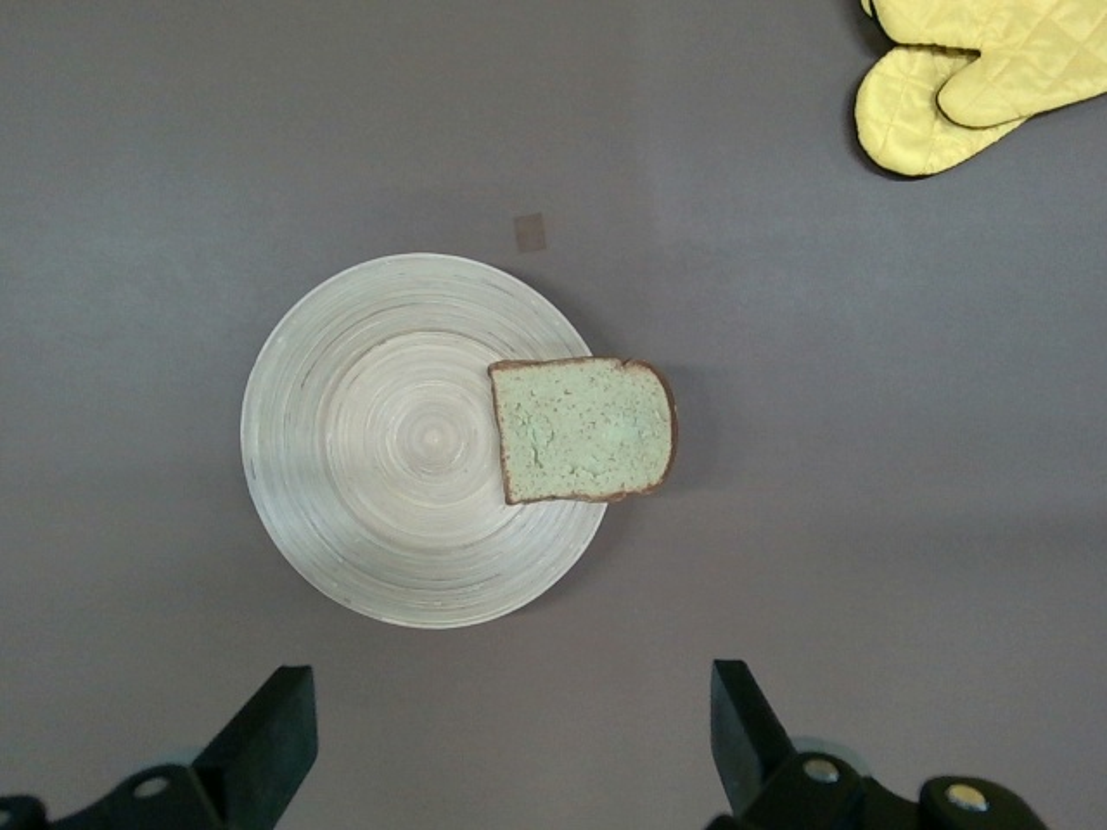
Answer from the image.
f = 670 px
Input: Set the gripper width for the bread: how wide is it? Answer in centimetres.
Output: About 14.0 cm
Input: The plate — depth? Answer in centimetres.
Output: About 56.6 cm
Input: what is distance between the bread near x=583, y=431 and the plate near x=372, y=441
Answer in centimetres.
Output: About 18.3 cm
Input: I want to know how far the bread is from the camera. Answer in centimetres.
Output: About 51.7 cm
